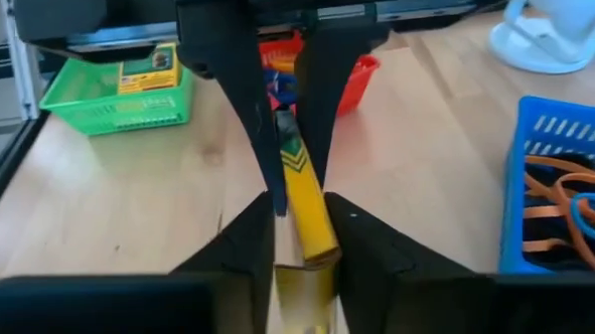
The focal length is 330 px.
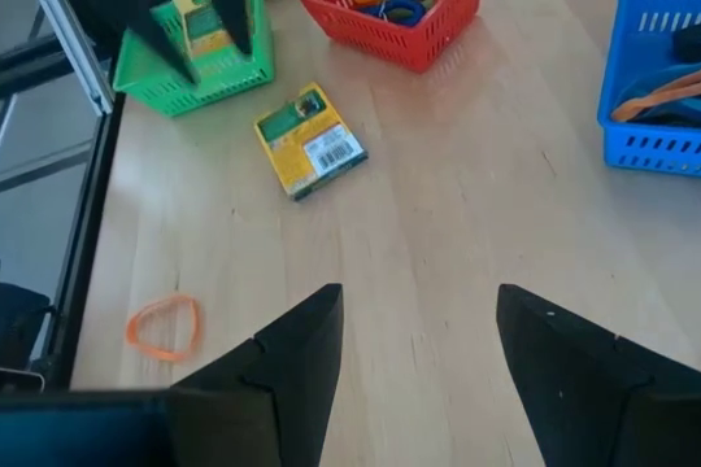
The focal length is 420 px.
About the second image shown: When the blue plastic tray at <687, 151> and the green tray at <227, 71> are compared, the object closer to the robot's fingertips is the blue plastic tray.
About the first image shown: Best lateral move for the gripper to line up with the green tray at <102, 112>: left.
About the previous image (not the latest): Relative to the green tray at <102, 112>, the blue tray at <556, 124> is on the right in the image.
